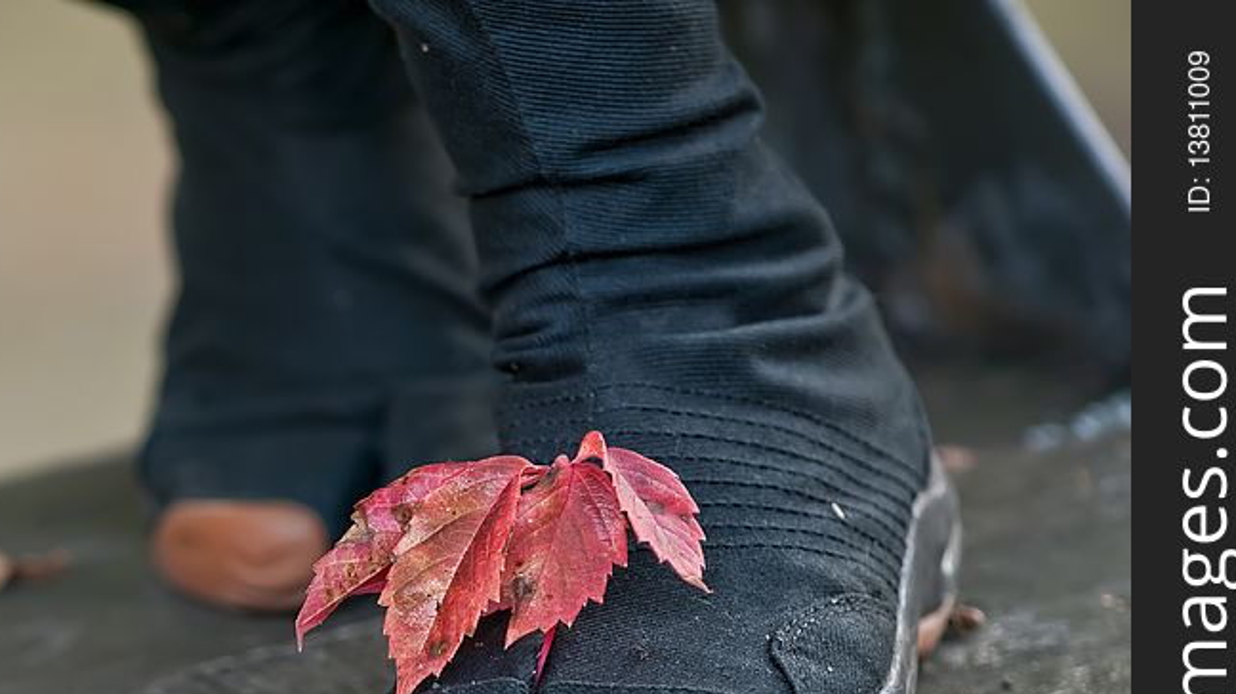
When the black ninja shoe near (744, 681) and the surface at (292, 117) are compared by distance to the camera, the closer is the black ninja shoe near (744, 681).
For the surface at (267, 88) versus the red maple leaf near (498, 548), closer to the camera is the red maple leaf near (498, 548).
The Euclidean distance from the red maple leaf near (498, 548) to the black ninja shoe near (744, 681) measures 0.054 m.
